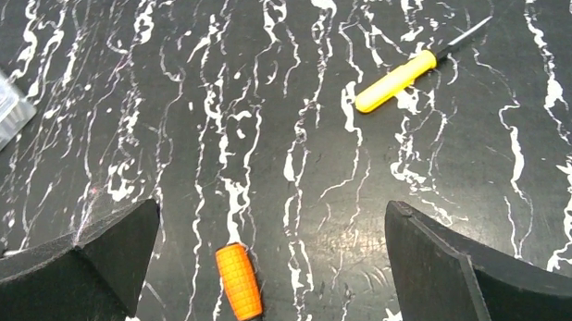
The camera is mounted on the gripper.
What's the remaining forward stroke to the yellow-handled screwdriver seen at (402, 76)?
Something like 212 millimetres.
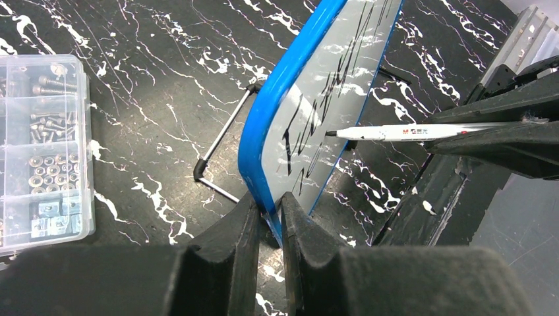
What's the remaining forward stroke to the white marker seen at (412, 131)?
Something like 43 millimetres.
